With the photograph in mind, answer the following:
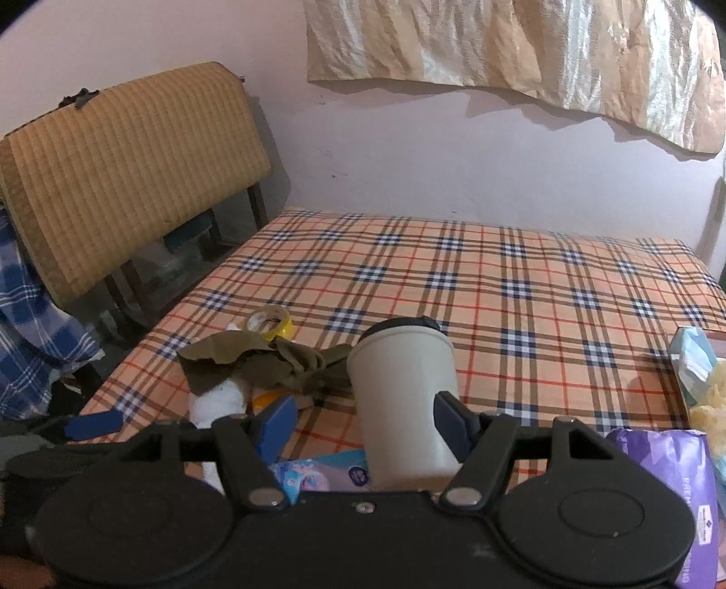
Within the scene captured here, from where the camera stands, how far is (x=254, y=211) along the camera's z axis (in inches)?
45.20

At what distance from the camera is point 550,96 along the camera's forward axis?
65.3 centimetres

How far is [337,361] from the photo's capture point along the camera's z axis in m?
0.311

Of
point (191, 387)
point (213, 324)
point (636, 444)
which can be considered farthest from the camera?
point (213, 324)

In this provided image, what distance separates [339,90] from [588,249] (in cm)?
87.0

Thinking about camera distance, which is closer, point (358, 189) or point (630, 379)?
point (630, 379)

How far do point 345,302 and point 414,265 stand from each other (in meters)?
0.120

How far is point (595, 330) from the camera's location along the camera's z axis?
33.7cm

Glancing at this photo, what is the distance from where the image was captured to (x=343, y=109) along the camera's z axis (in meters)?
0.931

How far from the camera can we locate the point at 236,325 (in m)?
0.415

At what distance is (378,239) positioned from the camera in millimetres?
546

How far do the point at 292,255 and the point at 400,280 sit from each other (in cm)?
19.3

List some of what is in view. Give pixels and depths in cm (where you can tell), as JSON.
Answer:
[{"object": "light blue packet", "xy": [317, 471], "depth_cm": 23.2}, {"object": "purple packet", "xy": [689, 470]}]

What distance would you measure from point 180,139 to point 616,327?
1006 millimetres

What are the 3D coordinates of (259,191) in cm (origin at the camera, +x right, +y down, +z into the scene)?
(-37.6, -44.7, 110.3)

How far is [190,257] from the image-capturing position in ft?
4.904

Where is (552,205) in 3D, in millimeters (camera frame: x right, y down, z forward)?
(573, -341, 877)

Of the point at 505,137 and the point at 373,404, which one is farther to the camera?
the point at 505,137
